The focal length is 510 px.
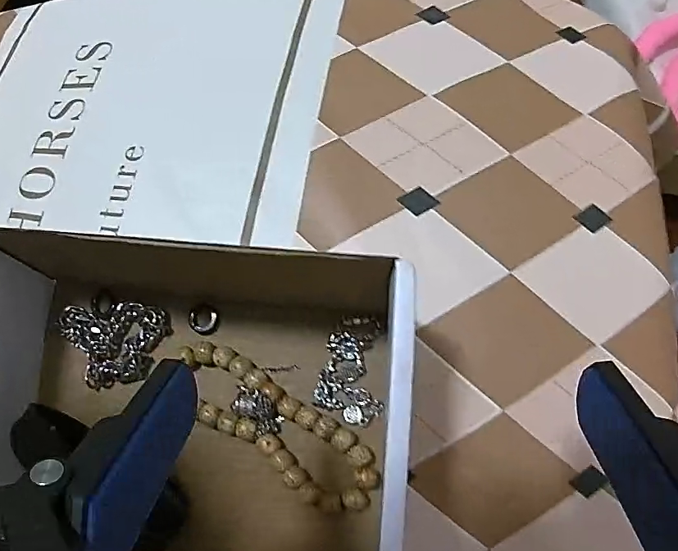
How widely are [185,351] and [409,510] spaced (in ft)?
0.37

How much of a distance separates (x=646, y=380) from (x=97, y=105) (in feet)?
1.06

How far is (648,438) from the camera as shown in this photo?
0.08m

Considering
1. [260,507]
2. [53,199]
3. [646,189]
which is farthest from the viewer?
[53,199]

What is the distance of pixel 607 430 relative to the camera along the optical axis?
0.303 feet

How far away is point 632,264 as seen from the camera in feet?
0.68

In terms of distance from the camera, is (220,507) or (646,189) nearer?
(220,507)

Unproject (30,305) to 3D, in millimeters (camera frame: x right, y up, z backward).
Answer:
(-148, -18, -210)

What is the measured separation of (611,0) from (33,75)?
708 mm

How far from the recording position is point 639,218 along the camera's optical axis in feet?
0.70

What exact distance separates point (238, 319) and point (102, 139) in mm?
136

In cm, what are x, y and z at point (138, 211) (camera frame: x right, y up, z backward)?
(-10.2, 3.0, -24.0)

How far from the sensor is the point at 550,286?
210 mm

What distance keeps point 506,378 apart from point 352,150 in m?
0.13

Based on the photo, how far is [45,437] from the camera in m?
0.15

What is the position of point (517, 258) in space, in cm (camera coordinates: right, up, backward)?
(7.9, 0.7, -21.5)

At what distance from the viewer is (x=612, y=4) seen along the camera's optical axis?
0.56m

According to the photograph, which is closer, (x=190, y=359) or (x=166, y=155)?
(x=190, y=359)

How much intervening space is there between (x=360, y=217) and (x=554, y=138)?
0.11m

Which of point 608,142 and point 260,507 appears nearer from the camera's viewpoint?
point 260,507

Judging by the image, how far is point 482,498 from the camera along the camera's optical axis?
0.19m

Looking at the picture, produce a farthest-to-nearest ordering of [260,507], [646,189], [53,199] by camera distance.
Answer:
[53,199], [646,189], [260,507]

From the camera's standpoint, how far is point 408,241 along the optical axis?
22.2cm
